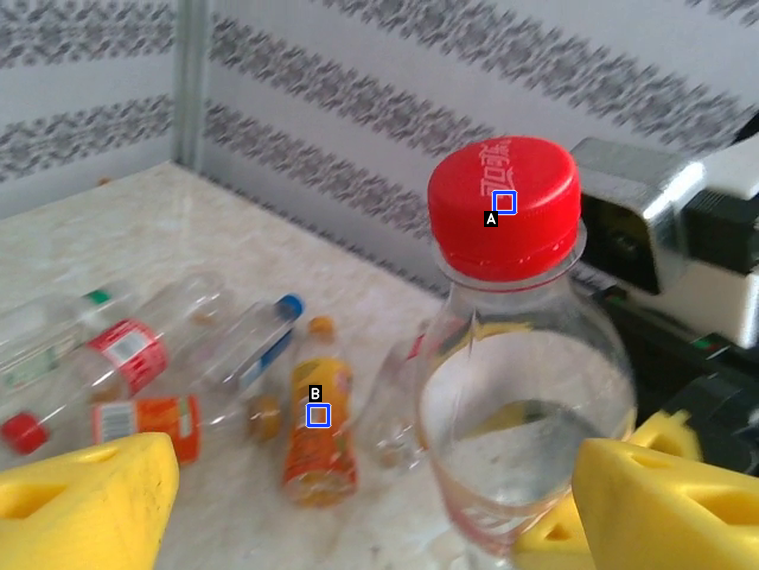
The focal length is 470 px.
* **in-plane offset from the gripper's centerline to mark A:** Right by 2 centimeters and up by 5 centimeters.
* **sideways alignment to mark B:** Left by 5 centimeters.
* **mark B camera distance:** 41 centimeters.
